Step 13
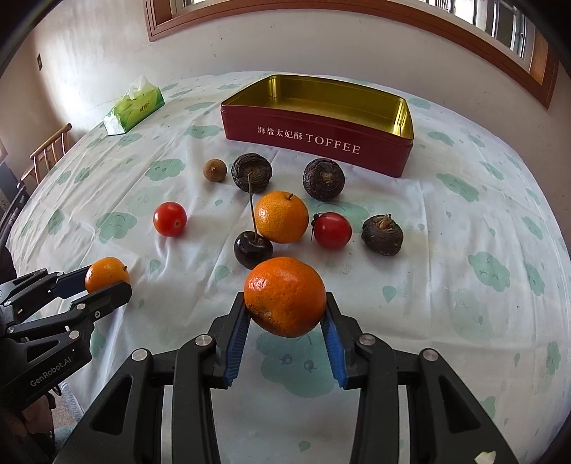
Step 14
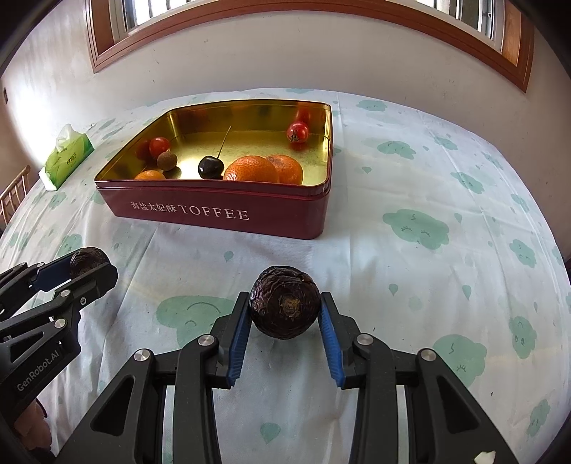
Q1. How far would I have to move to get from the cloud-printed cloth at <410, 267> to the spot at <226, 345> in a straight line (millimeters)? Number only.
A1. 144

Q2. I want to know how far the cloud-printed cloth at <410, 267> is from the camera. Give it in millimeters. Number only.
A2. 151

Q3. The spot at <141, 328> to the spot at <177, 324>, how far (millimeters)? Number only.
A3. 31

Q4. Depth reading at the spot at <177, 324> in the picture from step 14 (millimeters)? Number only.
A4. 130

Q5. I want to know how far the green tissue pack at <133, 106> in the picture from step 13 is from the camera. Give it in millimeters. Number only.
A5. 321

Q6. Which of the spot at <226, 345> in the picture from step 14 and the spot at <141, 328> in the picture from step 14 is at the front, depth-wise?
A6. spot at <226, 345> in the picture from step 14

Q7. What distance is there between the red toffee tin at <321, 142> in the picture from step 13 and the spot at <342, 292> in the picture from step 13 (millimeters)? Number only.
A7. 160

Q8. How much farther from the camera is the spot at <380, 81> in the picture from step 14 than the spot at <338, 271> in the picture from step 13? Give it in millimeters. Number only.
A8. 265

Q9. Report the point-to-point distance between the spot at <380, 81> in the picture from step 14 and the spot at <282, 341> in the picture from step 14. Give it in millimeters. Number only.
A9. 625

